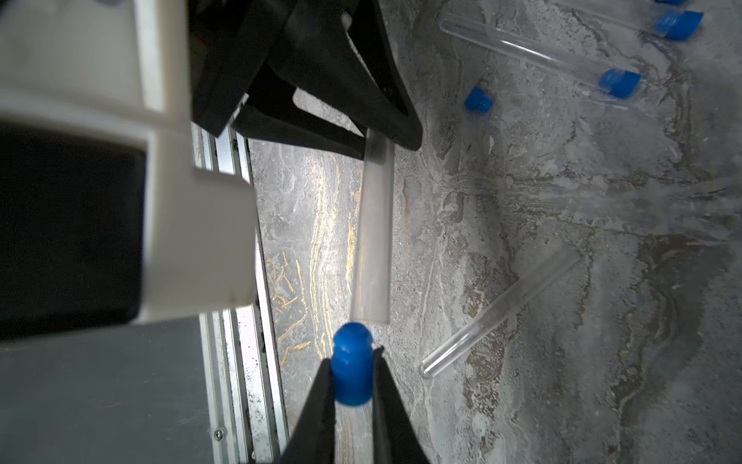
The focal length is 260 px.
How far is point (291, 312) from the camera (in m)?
0.261
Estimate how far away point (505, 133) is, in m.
0.223
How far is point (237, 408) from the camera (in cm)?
26.6
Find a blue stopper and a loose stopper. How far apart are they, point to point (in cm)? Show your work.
Blue stopper: at (353, 373), depth ~ 8.4 cm
Loose stopper: at (478, 98), depth ~ 21.8 cm
Offset across the image ~ 17.7 cm
Depth offset = 21.8 - 8.4 = 13.4 cm
Total distance = sqrt(offset across the image**2 + depth offset**2) = sqrt(17.7**2 + 13.4**2) = 22.2 cm
